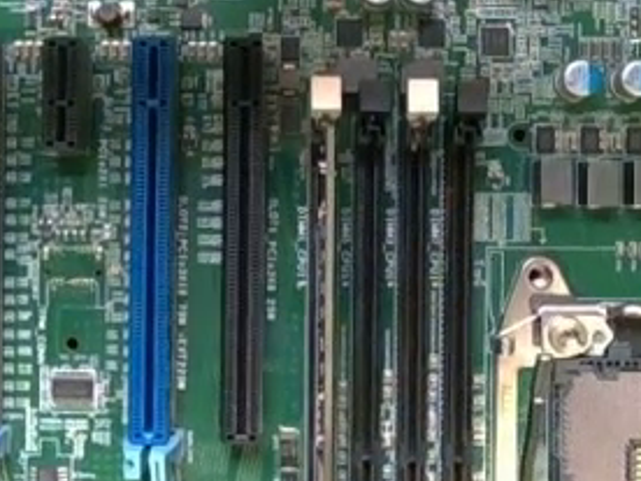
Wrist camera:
> Is distance camera to the point at 444,451 smaller than 9 centimeters? (Y/N)
N
> what is distance of the point at 421,400 to the camera
Tell me briefly.
Estimated at 21.3 centimeters.
> Please determine how far apart the point at 421,400 and the point at 73,386 are. Tell me briefly.
Approximately 8.0 centimeters.
> How far is the point at 444,451 from the point at 5,261? Tell me briefly.
Close to 11.0 centimeters.
> What's the camera depth reading for the point at 368,386? Tell me briefly.
I'd estimate 21.2 centimeters.
> Tell me how far it is between the point at 368,386 and the point at 530,163. Tell me briefly.
~6.3 centimeters
